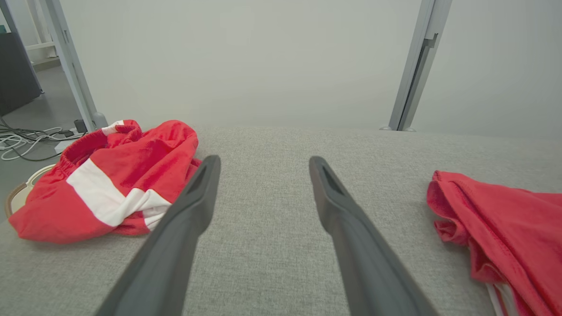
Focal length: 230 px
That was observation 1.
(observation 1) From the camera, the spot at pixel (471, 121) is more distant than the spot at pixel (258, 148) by 33.1cm.
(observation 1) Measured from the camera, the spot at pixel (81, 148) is 32.2cm away.
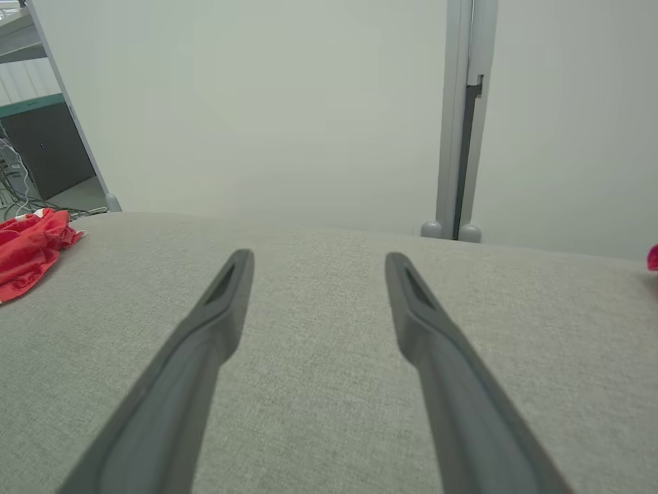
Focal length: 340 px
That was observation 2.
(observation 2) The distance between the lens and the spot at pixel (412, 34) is 51.5cm.
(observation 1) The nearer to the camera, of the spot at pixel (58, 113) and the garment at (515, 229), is the garment at (515, 229).
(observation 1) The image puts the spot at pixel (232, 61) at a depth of 64.7cm.
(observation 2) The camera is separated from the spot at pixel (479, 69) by 50.6cm.
